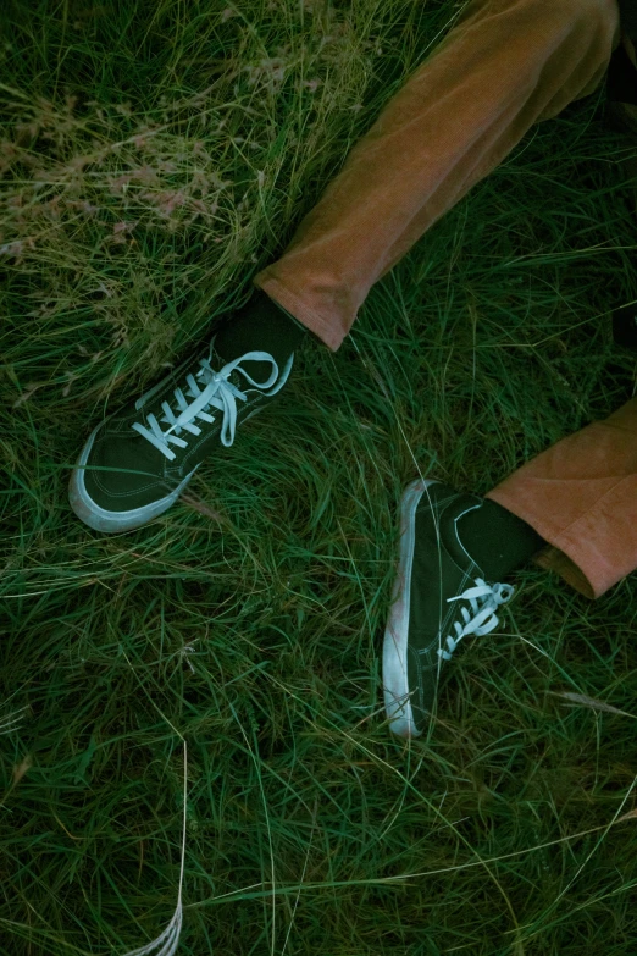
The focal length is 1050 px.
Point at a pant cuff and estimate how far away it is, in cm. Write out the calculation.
Pixel: (300, 311)
Opposite edges: (255, 276), (341, 343)
Size in the image = √((341 - 255)² + (343 - 276)²) = 109 px
True size ≈ 10.8 cm
Depth = focal length × true size / size in the image = 1050 × 10.8 / 109 = 104.0 cm
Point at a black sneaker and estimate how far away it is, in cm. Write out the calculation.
Pixel: (432, 602)
Opposite edges: (408, 736), (449, 487)
Size in the image = √((449 - 408)² + (736 - 487)²) = 252 px
True size ≈ 29.3 cm
Depth = focal length × true size / size in the image = 1050 × 29.3 / 252 = 122.1 cm
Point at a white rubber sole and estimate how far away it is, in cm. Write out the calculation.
Pixel: (402, 620)
Opposite edges: (394, 733), (414, 481)
Size in the image = √((414 - 394)² + (733 - 481)²) = 253 px
True size ≈ 28.8 cm
Depth = focal length × true size / size in the image = 1050 × 28.8 / 253 = 119.5 cm
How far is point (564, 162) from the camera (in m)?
1.290
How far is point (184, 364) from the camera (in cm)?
116.8
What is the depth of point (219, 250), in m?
1.128
